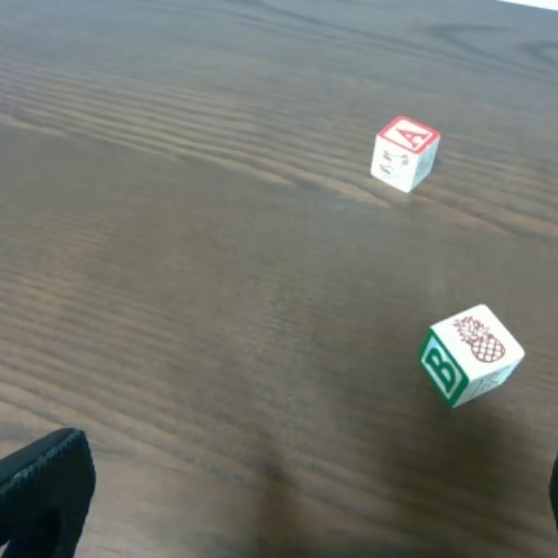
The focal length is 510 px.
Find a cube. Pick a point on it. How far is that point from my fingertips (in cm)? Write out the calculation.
Where the fingertips would meet: at (313, 458), depth ≈ 9.5 cm
Cube: at (471, 355), depth ≈ 21.0 cm
Forward = object depth − fingertip depth = 21.0 − 9.5 = 11.5 cm
Right of the fingertips ≈ 6.5 cm
Down from the fingertips ≈ -0.2 cm
Straight-line distance = √(forward² + right² + down²) = √(11.5² + 6.5² + (-0.2)²) = 13.2 cm
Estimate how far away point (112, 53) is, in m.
0.401
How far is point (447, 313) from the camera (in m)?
0.261
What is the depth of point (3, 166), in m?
0.309
